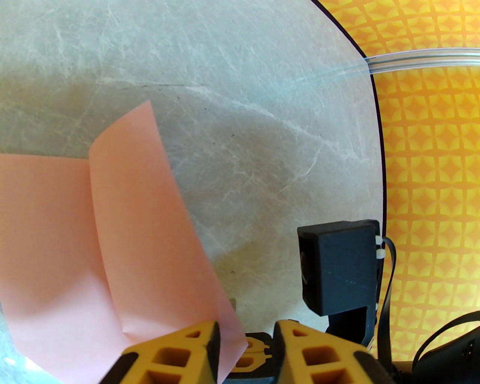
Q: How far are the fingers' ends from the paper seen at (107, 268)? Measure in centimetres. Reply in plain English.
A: Around 6.1 centimeters to the paper.
